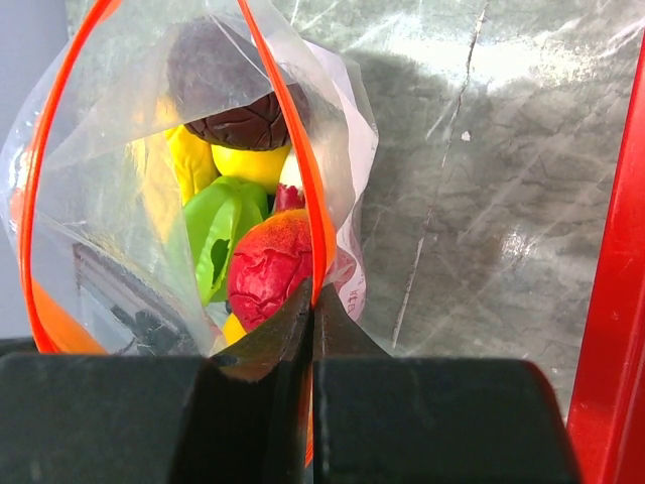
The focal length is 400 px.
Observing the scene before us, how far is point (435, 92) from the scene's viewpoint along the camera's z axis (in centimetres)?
22.1

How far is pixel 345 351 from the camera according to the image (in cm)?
8.2

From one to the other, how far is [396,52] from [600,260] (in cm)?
16.4

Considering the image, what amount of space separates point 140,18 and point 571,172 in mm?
399

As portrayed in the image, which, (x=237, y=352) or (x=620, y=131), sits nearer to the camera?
(x=237, y=352)

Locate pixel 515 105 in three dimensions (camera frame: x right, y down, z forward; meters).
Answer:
(0.093, -0.068, 0.197)

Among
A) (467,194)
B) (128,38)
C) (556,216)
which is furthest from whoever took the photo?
(128,38)

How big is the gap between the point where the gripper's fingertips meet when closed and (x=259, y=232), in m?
0.048

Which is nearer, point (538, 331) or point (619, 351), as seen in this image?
point (619, 351)

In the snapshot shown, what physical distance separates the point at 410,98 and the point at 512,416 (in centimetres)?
22.4

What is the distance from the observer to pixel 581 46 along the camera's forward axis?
0.577 ft

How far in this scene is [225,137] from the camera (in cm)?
20.0

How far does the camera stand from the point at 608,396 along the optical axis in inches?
5.09

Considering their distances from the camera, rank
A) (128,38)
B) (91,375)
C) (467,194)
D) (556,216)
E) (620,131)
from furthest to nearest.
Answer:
(128,38), (467,194), (556,216), (620,131), (91,375)

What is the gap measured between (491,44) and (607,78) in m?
0.055

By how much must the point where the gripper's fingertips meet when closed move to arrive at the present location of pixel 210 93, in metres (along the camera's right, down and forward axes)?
(-0.051, -0.087, 0.034)

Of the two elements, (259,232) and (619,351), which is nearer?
(619,351)

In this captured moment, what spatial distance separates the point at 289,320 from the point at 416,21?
193mm

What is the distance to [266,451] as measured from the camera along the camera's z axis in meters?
0.060

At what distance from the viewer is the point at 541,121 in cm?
19.2

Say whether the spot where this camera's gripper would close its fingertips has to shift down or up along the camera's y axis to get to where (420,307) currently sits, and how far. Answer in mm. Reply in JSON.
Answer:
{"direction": "down", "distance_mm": 25}

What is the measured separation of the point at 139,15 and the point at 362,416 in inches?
18.02

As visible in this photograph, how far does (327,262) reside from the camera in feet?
0.451

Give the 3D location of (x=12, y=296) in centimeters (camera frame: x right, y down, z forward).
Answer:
(-45.9, 8.2, 56.4)

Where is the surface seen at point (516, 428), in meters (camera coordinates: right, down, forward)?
(0.014, 0.014, 0.030)

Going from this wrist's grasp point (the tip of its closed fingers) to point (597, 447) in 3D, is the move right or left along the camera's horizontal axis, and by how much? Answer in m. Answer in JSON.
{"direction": "right", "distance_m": 0.098}

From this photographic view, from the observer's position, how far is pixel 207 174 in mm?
259
